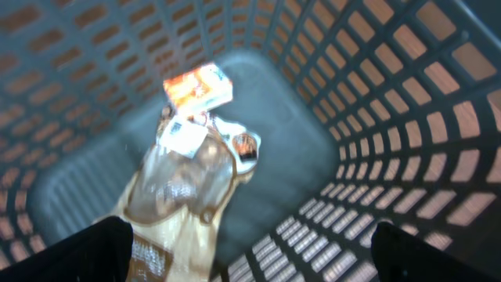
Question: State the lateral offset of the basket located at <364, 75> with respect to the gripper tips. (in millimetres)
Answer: 105 millimetres to the right

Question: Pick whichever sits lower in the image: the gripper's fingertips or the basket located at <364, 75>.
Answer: the gripper's fingertips

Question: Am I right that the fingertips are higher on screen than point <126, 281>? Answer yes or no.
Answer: yes

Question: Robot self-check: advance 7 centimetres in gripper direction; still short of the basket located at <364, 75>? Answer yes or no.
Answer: yes

